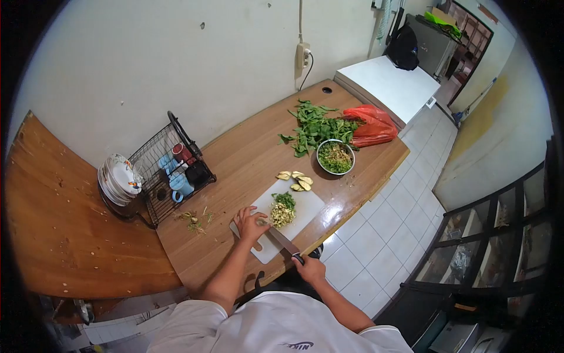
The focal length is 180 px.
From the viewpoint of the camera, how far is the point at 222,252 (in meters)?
0.70

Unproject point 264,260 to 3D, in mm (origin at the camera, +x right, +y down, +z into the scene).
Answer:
(-70, 325, 690)

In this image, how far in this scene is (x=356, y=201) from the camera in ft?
2.52

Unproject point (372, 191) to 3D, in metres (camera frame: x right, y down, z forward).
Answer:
(0.436, 0.053, 0.789)

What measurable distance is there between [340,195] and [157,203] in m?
0.90

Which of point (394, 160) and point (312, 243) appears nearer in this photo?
point (312, 243)

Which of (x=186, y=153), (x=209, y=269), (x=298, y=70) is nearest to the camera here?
(x=209, y=269)

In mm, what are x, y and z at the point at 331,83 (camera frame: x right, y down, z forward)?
(342, -671, 1080)

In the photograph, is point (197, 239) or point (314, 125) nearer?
point (197, 239)

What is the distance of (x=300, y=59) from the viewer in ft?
2.62

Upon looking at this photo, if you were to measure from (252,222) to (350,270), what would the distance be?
1094 mm

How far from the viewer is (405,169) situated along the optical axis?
1576 mm

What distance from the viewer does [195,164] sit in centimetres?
70.3

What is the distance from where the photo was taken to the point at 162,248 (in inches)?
26.03

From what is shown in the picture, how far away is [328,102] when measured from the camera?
3.265 feet

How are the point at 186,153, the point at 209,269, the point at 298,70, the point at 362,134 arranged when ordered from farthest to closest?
the point at 298,70 > the point at 362,134 > the point at 186,153 > the point at 209,269

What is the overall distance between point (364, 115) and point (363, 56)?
2.591 feet

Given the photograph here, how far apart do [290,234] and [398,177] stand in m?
1.42

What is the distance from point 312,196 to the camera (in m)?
0.78

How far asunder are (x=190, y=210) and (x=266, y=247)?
38.5 centimetres

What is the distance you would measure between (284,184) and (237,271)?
1.425 feet

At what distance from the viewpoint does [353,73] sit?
0.97 meters
